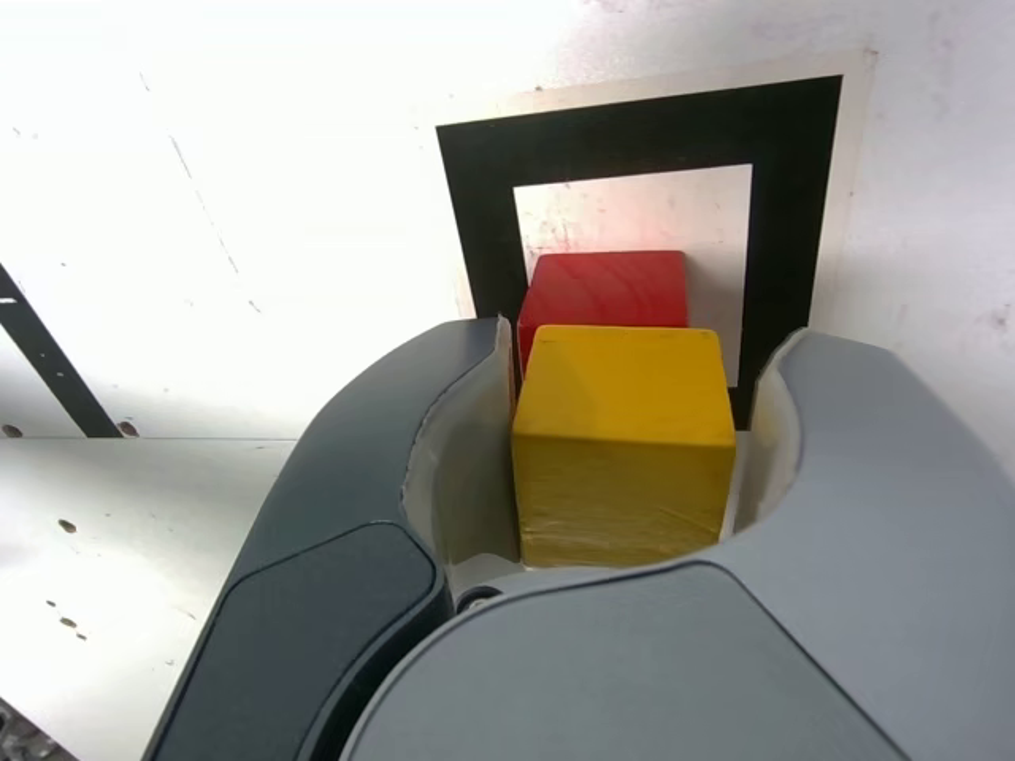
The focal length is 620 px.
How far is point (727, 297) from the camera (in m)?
0.177
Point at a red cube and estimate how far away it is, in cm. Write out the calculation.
Position in the image: (625, 289)
Edge pixels: (521, 313), (685, 300)
Size in the image = sqrt((685 - 521)^2 + (313 - 300)^2) = 165 px
Physical size ≈ 4.0 cm
Depth = focal length * physical size / size in the image = 620 * 4.0 / 165 = 15.0 cm
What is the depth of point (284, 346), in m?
0.218
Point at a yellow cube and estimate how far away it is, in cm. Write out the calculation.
Position in the image: (622, 435)
Edge pixels: (513, 446), (735, 446)
Size in the image = 735 - 513 = 222 px
Physical size ≈ 3.9 cm
Depth = focal length * physical size / size in the image = 620 * 3.9 / 222 = 10.9 cm
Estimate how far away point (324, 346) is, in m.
0.215
